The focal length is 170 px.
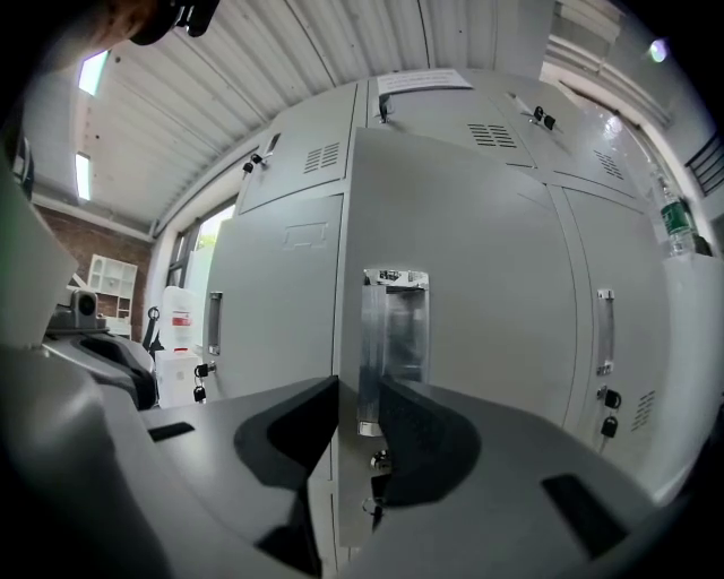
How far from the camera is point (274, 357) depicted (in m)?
0.209

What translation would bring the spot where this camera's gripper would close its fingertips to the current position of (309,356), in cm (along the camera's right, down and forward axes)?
(-5.7, 2.7, 9.3)

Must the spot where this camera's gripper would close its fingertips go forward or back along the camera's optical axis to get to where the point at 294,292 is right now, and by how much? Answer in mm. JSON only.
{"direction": "forward", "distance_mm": 111}

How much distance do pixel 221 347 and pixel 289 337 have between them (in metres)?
0.142

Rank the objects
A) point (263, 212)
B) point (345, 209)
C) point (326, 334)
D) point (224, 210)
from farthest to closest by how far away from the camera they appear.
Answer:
1. point (224, 210)
2. point (263, 212)
3. point (345, 209)
4. point (326, 334)

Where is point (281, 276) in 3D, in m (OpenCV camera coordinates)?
(-0.112, -0.022, 0.226)

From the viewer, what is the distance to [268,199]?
11.06 inches

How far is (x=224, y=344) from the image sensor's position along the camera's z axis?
0.228m

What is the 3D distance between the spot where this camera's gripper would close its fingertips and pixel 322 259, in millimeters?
151

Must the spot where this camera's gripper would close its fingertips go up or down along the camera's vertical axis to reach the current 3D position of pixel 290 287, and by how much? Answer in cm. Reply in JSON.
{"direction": "up", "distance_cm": 5.9}

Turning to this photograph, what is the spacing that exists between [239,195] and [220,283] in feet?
0.768

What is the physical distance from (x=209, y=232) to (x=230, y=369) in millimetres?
2515

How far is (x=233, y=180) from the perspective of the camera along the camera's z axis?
1409mm

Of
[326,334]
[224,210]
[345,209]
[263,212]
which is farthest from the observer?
[224,210]

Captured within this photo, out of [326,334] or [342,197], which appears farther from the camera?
[342,197]

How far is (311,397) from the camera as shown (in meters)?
0.074

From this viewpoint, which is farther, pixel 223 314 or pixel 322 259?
pixel 223 314

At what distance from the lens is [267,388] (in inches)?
8.03

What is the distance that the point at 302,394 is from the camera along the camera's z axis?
7.4 cm

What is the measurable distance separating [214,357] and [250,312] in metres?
0.120

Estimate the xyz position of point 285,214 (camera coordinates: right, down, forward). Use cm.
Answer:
(-12.1, -12.4, 24.6)

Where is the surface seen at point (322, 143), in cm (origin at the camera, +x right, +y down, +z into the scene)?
(-7.5, -29.0, 26.6)

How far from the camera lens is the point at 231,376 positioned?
217mm

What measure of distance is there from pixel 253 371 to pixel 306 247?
19.5 centimetres

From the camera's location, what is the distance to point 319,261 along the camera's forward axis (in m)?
0.216

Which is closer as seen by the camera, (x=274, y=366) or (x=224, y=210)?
(x=274, y=366)

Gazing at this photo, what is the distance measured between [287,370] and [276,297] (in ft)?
0.324
